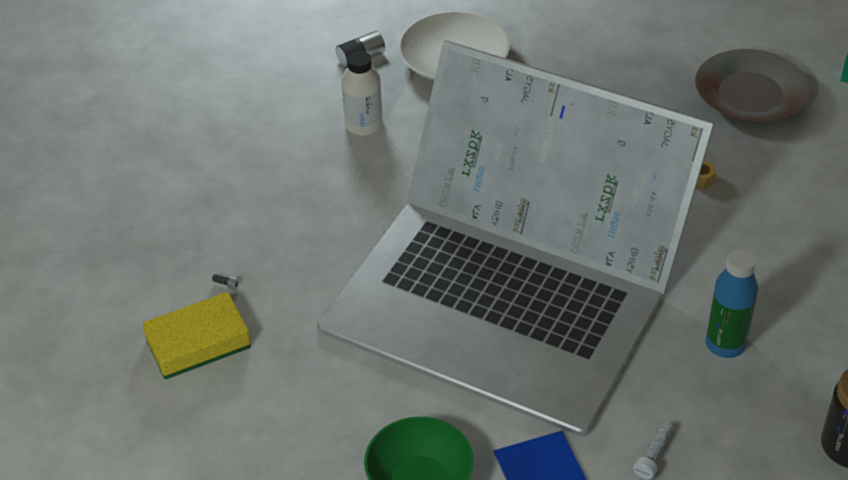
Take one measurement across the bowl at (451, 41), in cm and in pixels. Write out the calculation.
Real span ~ 14.6 cm
Edge pixels: (401, 57), (499, 26)
Span in pixels = sqrt((499 - 401)**2 + (57 - 26)**2) = 103 px
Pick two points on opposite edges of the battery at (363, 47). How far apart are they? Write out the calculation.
Real span ~ 6.7 cm
Edge pixels: (338, 57), (383, 40)
Span in pixels = sqrt((383 - 338)**2 + (57 - 40)**2) = 48 px
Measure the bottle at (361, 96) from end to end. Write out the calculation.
Real span ~ 11.3 cm
Edge pixels: (359, 51), (364, 134)
Span in pixels = sqrt((364 - 359)**2 + (134 - 51)**2) = 83 px
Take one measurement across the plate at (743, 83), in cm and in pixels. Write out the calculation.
Real span ~ 15.0 cm
Edge pixels: (695, 80), (809, 89)
Span in pixels = sqrt((809 - 695)**2 + (89 - 80)**2) = 114 px
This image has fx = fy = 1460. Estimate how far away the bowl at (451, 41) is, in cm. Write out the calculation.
Depth = focal length * real span / span in pixels = 1460 * 14.6 / 103 = 207.0 cm
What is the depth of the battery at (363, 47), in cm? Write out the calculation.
Depth = focal length * real span / span in pixels = 1460 * 6.7 / 48 = 203.8 cm
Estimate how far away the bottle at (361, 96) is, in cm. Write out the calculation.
Depth = focal length * real span / span in pixels = 1460 * 11.3 / 83 = 198.8 cm
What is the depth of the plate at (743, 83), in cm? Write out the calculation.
Depth = focal length * real span / span in pixels = 1460 * 15.0 / 114 = 192.1 cm
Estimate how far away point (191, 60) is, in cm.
203.1
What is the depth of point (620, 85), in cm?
197.2
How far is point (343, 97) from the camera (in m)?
1.887
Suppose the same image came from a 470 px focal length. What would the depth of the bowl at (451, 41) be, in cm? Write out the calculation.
Depth = focal length * real span / span in pixels = 470 * 14.6 / 103 = 66.6 cm
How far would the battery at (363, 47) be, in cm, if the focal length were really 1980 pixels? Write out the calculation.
Depth = focal length * real span / span in pixels = 1980 * 6.7 / 48 = 276.4 cm
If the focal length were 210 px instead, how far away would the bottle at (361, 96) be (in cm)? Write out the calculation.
Depth = focal length * real span / span in pixels = 210 * 11.3 / 83 = 28.6 cm
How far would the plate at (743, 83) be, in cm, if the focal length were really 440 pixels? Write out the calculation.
Depth = focal length * real span / span in pixels = 440 * 15.0 / 114 = 57.9 cm
